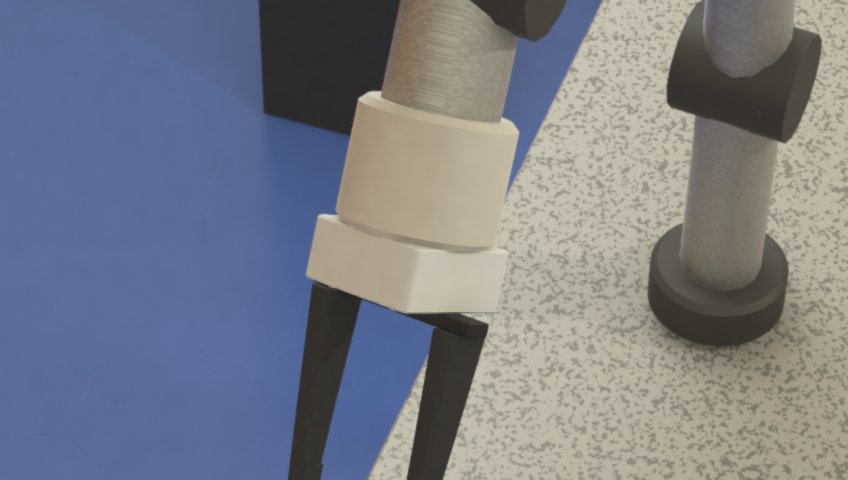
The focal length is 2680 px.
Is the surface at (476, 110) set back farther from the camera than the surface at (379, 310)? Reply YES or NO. NO
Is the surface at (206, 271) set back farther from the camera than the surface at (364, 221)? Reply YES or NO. YES
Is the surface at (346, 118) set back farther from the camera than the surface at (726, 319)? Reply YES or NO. YES
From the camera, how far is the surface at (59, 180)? 9.5 ft
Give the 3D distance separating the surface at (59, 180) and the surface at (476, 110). 6.2 ft
